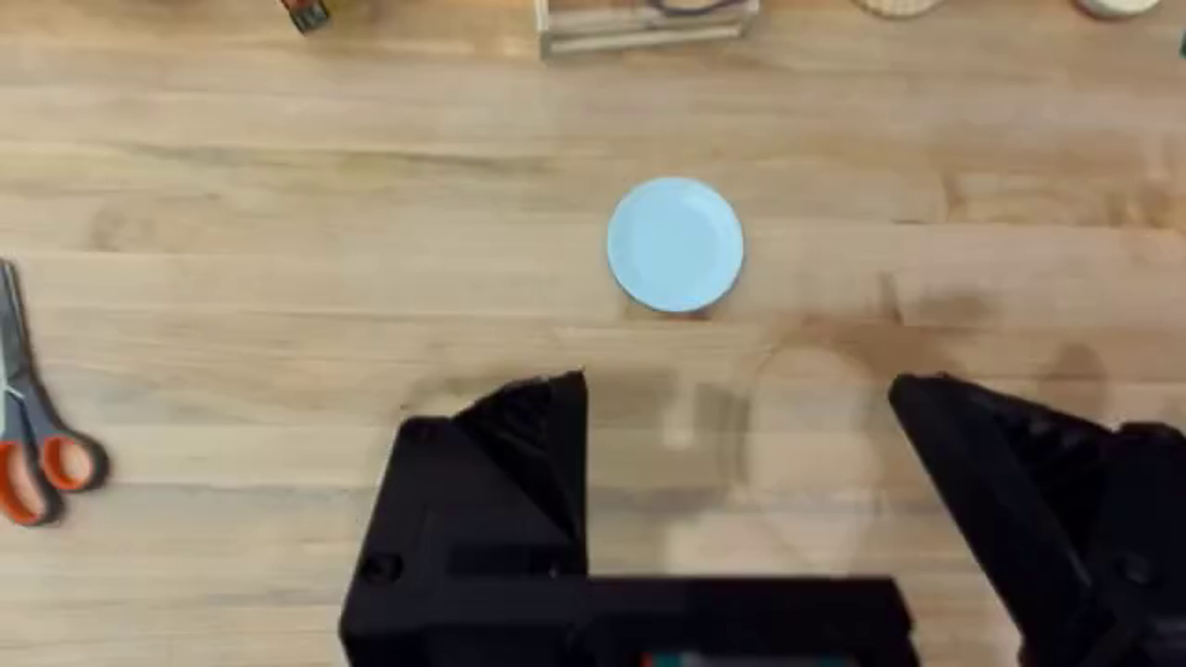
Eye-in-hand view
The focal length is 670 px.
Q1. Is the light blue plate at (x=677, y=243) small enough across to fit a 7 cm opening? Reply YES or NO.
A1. NO

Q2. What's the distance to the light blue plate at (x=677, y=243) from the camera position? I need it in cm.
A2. 56.7 cm

